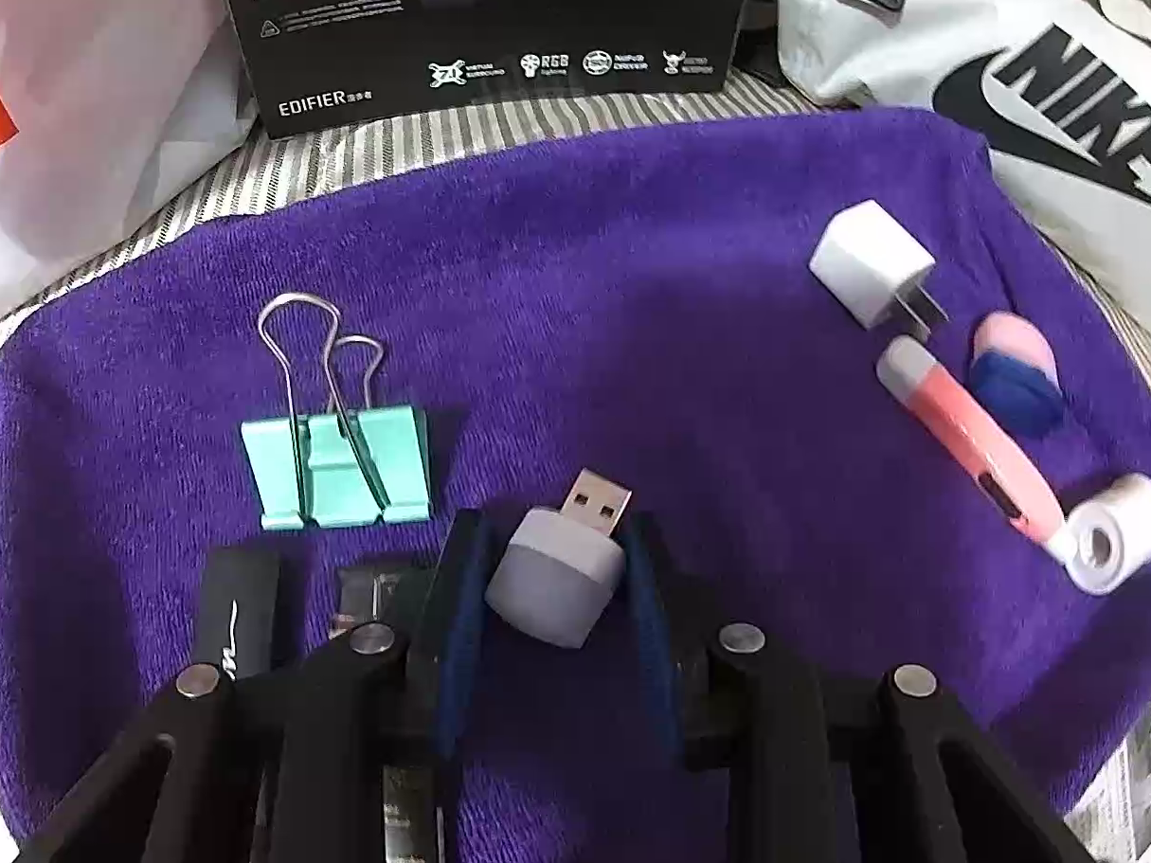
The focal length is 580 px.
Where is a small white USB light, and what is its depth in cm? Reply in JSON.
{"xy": [560, 567], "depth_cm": 10.7}
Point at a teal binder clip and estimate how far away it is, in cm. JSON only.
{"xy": [337, 458], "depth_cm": 12.0}
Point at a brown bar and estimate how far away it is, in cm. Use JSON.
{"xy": [413, 842], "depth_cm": 8.3}
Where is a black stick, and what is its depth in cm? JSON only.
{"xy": [238, 610], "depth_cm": 10.4}
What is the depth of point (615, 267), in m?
0.166
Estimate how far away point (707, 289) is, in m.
0.165
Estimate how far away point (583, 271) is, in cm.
16.5
